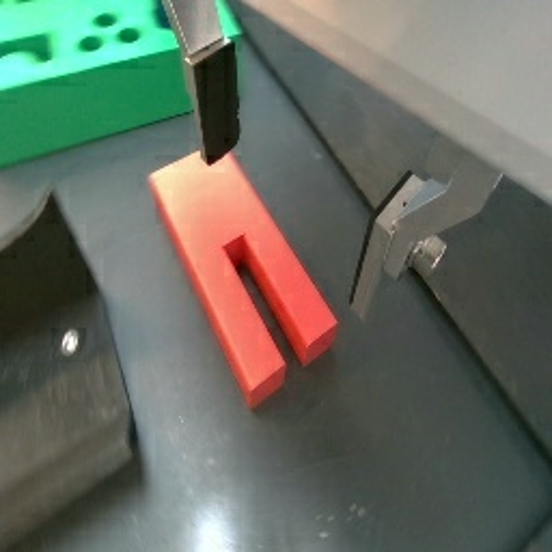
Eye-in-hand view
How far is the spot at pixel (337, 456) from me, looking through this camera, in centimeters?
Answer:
It's roughly 19.4 centimeters from the lens.
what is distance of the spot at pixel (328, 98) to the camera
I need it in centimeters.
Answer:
30.7 centimeters.
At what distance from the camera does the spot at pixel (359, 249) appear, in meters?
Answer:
Around 0.262 meters.
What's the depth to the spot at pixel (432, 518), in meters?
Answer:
Approximately 0.182 meters.
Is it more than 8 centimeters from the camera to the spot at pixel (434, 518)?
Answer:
yes
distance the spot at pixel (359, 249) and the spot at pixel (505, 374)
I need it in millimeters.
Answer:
I'd say 113 millimeters.
